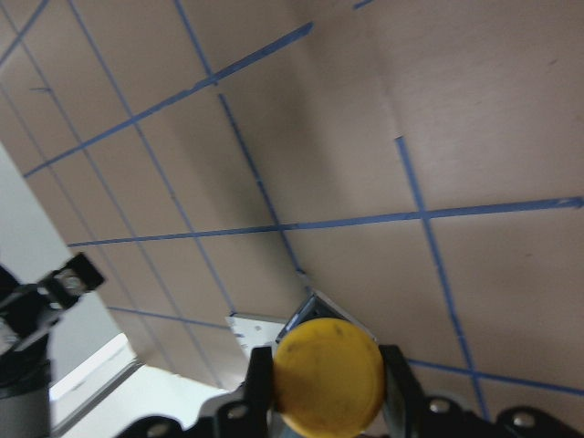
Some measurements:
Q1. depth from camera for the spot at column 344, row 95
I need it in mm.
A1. 476 millimeters.

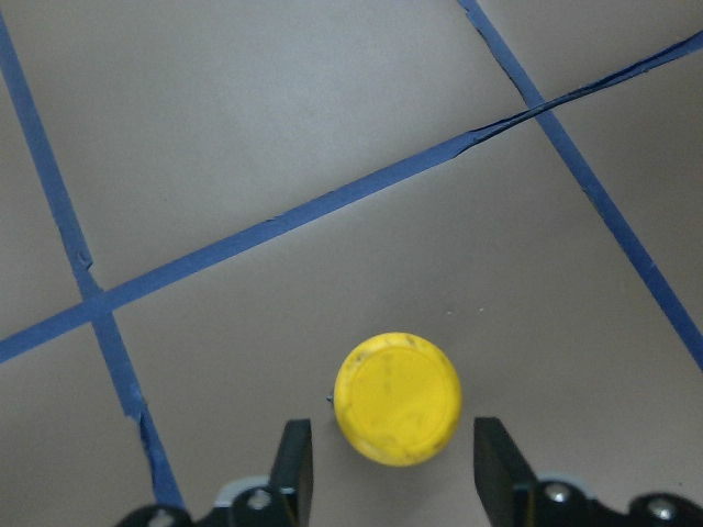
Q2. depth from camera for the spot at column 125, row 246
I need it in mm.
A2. 241 millimeters.

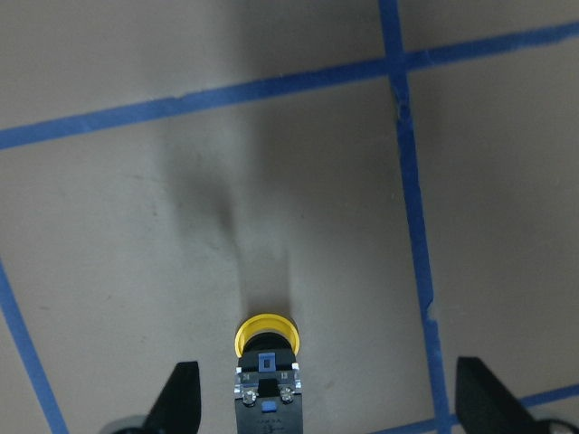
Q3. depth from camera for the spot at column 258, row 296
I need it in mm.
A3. 264 millimeters.

